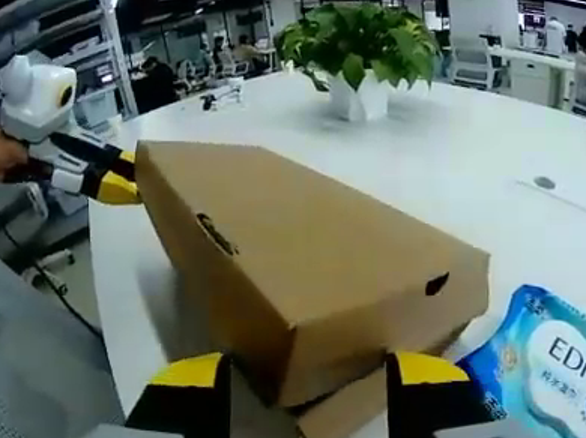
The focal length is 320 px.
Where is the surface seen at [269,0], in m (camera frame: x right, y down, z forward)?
(-0.518, -4.415, 5.289)

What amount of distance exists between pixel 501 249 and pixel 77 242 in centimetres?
251.6

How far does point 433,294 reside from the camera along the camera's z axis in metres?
0.119

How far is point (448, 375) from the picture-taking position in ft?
0.276

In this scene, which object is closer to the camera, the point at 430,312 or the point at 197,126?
the point at 430,312

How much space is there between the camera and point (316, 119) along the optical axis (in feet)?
2.579

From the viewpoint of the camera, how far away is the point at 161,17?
5093mm

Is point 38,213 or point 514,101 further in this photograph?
point 38,213

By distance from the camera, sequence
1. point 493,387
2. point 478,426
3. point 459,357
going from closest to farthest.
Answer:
point 478,426
point 493,387
point 459,357

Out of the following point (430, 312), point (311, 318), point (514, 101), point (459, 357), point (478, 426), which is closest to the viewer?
point (478, 426)

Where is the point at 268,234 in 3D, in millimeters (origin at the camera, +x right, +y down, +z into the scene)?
(-10, 7, 131)

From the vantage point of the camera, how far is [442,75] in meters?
3.771

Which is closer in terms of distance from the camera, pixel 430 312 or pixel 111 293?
pixel 430 312

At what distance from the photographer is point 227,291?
117mm

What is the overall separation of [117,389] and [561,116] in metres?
1.112

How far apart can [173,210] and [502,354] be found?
22.4 cm

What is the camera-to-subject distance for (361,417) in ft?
0.546

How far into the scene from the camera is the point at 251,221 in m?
0.142

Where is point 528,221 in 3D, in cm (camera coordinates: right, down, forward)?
(29.7, 0.3, 32.1)

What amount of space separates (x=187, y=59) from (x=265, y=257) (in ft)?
22.228

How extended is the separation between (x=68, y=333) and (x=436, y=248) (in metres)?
0.329

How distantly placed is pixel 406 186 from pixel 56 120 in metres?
0.451

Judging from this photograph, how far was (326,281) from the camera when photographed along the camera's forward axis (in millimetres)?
106
